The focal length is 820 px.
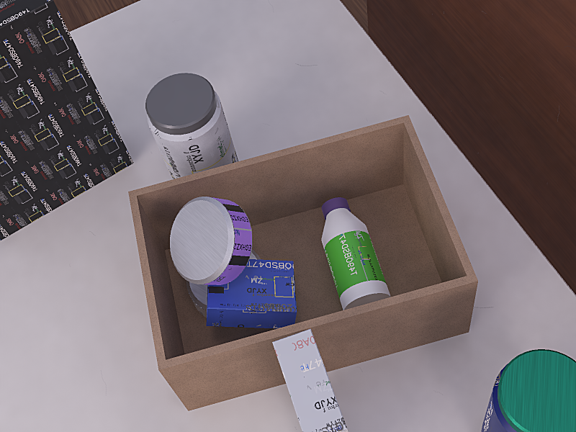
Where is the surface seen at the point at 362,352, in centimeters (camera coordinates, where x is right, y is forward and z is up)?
(7.5, 81.9, -13.7)

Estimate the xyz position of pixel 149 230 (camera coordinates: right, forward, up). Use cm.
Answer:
(-14.6, 85.8, -1.5)

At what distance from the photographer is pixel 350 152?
86.3 cm

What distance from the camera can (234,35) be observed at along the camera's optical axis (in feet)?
3.60

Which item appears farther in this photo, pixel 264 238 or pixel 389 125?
pixel 264 238

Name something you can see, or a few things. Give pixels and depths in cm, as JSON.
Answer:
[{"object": "box", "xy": [255, 297], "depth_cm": 80.7}, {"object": "jar", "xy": [189, 124], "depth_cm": 83.7}, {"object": "bottle", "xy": [351, 256], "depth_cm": 84.5}, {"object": "can", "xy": [211, 241], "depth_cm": 77.5}]

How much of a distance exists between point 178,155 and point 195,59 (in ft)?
0.83

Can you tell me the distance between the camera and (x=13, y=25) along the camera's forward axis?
2.524ft

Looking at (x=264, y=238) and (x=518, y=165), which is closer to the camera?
(x=264, y=238)

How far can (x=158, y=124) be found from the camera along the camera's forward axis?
84.3 centimetres

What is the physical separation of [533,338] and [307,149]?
0.986ft

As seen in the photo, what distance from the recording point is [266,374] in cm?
80.7

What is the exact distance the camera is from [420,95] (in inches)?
53.81

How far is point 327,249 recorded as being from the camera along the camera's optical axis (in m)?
0.87

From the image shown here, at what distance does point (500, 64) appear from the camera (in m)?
1.06

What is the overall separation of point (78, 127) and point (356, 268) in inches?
13.70

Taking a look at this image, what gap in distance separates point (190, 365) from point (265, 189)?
0.23m

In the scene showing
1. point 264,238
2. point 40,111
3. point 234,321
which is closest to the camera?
point 234,321
